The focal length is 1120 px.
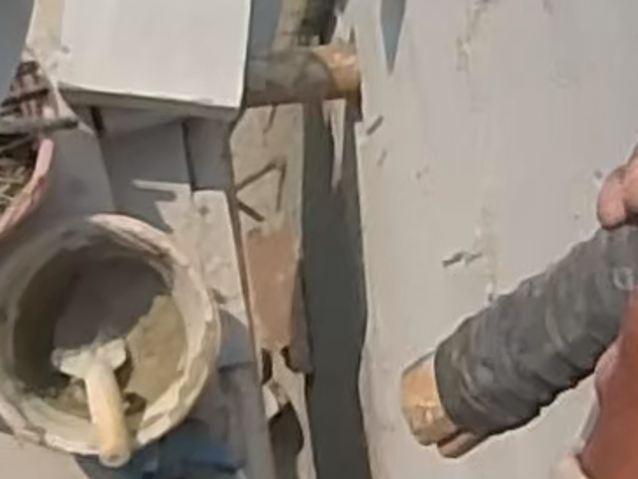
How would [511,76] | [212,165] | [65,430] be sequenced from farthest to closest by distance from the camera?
[212,165] > [65,430] > [511,76]

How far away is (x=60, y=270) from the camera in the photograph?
1.254 m

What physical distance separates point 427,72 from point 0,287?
50.4 centimetres

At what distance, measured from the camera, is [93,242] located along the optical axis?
1.250 metres

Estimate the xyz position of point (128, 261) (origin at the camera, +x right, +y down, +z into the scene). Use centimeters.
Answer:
(-22.3, 2.5, 130.4)

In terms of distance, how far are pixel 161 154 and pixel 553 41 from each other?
72.0cm

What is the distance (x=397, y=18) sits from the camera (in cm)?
119.9

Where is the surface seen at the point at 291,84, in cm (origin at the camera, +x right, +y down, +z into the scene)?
(-3.7, -20.6, 148.6)

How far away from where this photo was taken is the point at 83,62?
1.259 metres

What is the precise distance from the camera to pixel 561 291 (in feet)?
1.123

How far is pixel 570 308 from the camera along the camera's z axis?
1.112 feet

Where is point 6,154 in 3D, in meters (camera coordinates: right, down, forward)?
(-0.349, -0.095, 1.242)

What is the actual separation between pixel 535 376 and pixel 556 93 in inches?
15.65

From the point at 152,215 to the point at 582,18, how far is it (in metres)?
0.780

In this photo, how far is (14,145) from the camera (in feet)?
4.077

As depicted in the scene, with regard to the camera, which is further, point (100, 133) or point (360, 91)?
point (360, 91)

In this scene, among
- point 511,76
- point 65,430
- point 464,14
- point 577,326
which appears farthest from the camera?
point 65,430

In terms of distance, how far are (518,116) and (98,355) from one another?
0.629 metres

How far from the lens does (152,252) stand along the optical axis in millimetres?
1218

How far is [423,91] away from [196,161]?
0.362 meters

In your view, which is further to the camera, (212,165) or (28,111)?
(212,165)

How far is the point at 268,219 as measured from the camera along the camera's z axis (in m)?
2.988

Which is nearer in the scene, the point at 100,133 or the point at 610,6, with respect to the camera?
the point at 610,6
